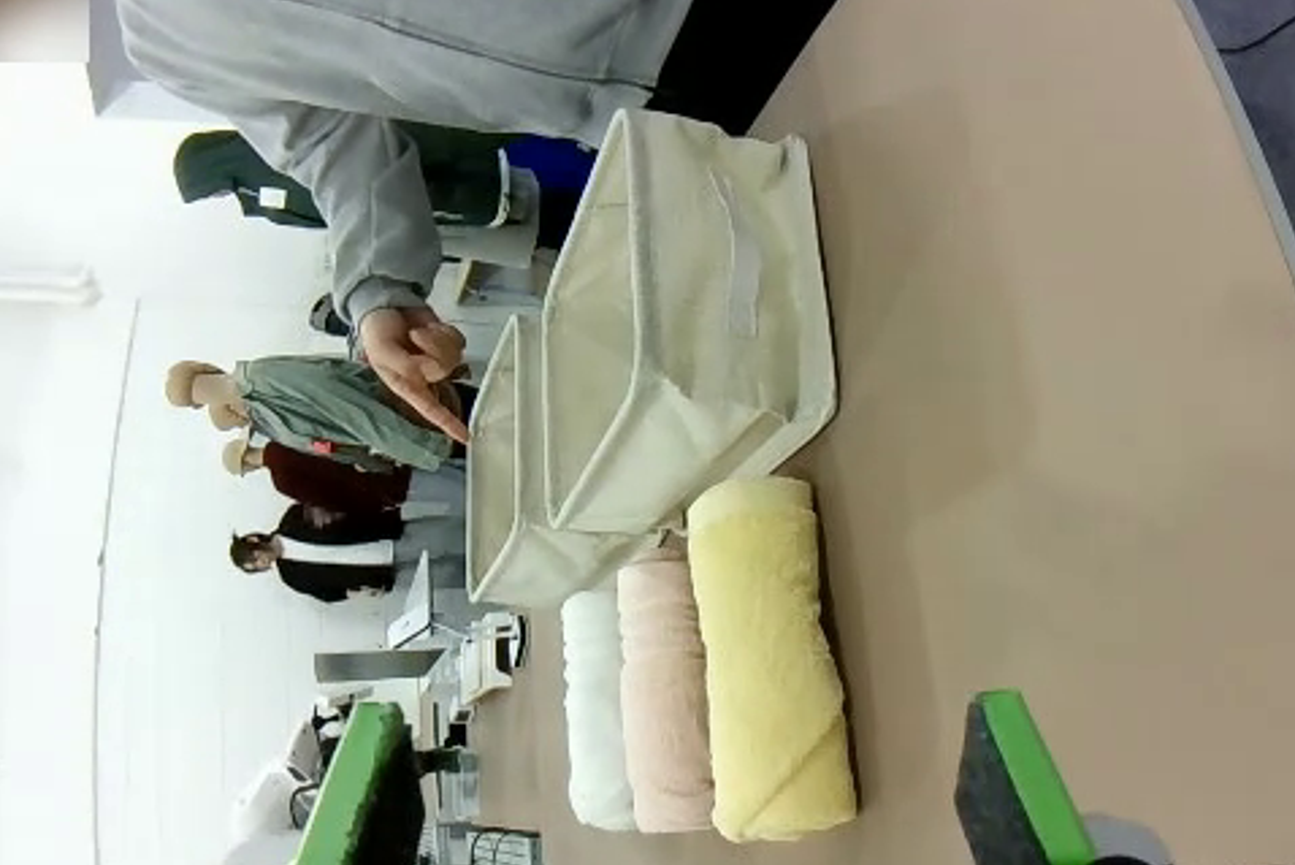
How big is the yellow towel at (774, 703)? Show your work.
Actual size ≈ 20.7 cm
Edge pixels: (755, 482), (786, 835)
Apparent size = √((786 - 755)² + (835 - 482)²) = 354 px
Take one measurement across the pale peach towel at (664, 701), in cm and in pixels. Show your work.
Actual size ≈ 20.6 cm
Edge pixels: (655, 554), (672, 831)
Apparent size = √((672 - 655)² + (831 - 554)²) = 278 px
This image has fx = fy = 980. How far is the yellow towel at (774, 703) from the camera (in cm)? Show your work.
Depth = focal length × actual size / apparent size = 980 × 20.7 / 354 = 57.3 cm
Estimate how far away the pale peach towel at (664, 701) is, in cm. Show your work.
Depth = focal length × actual size / apparent size = 980 × 20.6 / 278 = 72.6 cm
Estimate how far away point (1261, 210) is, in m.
0.311
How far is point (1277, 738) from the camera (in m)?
0.290
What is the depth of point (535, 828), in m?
2.112
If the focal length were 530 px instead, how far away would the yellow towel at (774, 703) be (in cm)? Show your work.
Depth = focal length × actual size / apparent size = 530 × 20.7 / 354 = 31.0 cm
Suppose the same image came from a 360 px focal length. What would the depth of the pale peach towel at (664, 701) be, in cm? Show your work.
Depth = focal length × actual size / apparent size = 360 × 20.6 / 278 = 26.7 cm
